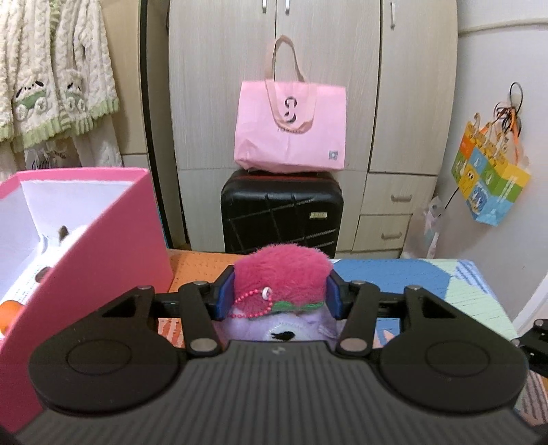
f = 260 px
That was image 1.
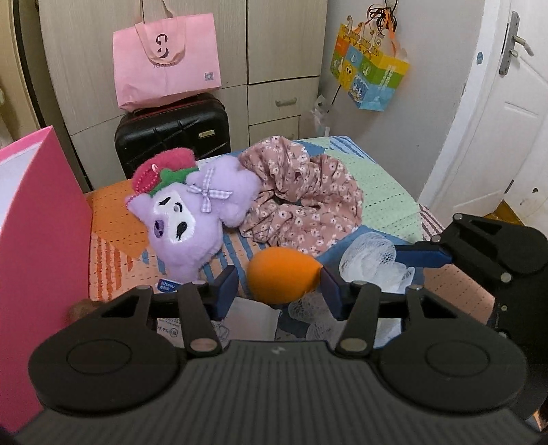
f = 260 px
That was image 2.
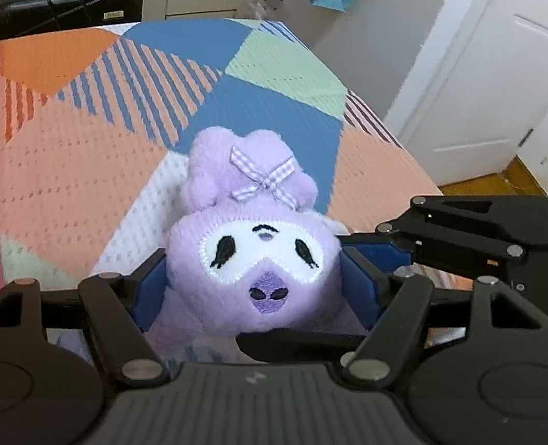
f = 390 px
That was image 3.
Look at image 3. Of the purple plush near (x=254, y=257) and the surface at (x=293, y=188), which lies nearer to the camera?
The purple plush near (x=254, y=257).

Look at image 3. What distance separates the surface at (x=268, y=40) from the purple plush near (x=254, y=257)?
0.351 m.

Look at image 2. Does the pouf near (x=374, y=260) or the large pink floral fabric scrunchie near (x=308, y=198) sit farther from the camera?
The large pink floral fabric scrunchie.

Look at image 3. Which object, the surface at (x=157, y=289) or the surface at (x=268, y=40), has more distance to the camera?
The surface at (x=268, y=40).

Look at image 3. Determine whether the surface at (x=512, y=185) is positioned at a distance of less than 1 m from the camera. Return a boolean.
False

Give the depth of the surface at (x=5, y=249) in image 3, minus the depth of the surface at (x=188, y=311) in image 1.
0.111 m.

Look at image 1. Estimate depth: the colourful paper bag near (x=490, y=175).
0.488 m.

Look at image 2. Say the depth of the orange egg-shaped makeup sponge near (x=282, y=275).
0.149 m.

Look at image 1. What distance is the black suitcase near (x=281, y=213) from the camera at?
0.691 m.

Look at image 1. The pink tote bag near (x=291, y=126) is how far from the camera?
0.680 m.

